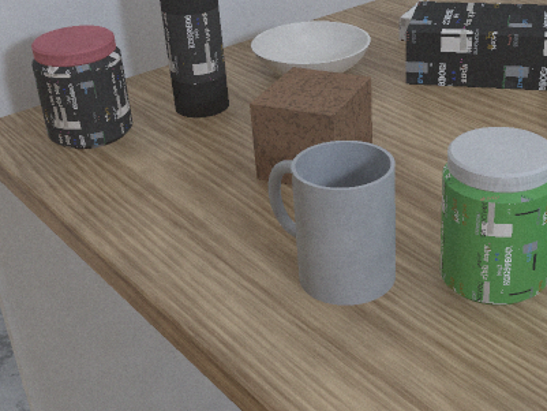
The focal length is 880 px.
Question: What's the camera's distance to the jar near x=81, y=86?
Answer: Maybe 87.0 centimetres.

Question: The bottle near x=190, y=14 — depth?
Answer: Around 89.7 centimetres.

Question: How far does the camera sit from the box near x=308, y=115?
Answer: It's roughly 76.6 centimetres from the lens.

